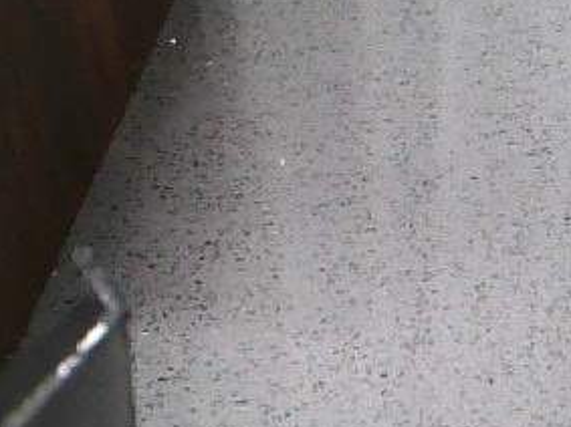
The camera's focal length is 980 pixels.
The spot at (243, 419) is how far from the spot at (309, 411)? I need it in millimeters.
21 mm
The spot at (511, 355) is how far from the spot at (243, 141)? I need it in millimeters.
144 mm
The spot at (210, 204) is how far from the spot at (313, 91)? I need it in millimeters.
74 mm
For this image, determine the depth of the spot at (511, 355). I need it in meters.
0.332 m
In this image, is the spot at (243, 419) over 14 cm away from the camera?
Yes
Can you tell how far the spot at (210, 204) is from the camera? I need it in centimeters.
38.8 cm
